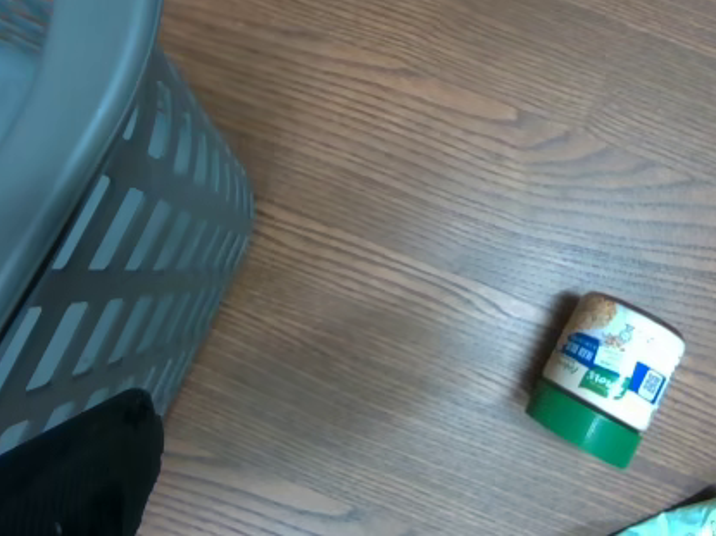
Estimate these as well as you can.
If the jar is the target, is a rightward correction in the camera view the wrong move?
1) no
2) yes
1

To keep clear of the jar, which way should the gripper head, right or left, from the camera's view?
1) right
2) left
2

